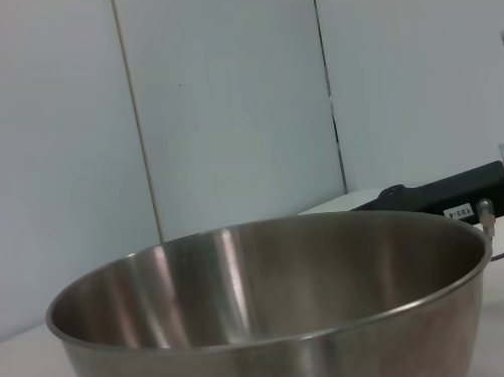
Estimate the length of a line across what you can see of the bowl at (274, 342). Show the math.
Physical span ≈ 16.3 cm
Edges: (57, 338), (479, 310)
Span in pixels = sqrt((479 - 57)^2 + (338 - 310)^2) = 423 px
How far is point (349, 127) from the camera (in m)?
0.884
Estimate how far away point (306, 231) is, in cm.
37.6
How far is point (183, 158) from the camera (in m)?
0.706
